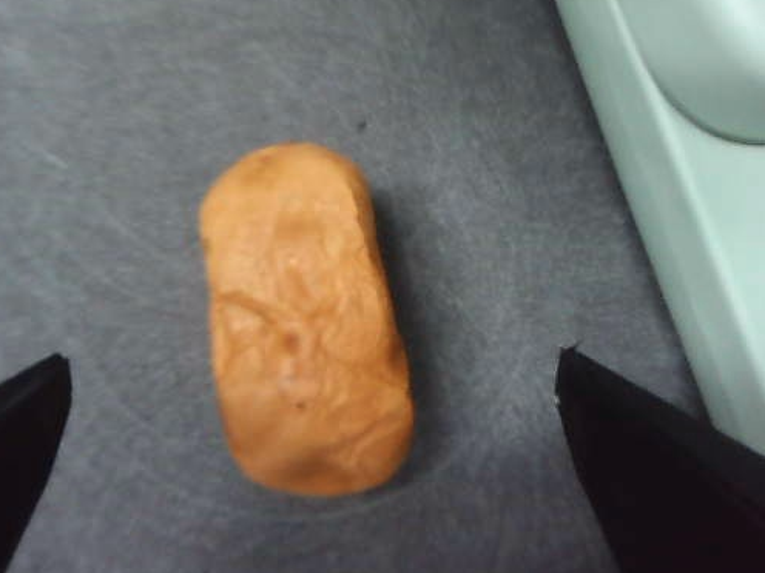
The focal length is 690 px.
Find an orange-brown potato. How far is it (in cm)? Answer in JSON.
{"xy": [310, 371], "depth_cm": 17.0}
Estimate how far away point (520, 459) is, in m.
0.21
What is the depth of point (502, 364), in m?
0.21
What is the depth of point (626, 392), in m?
0.10
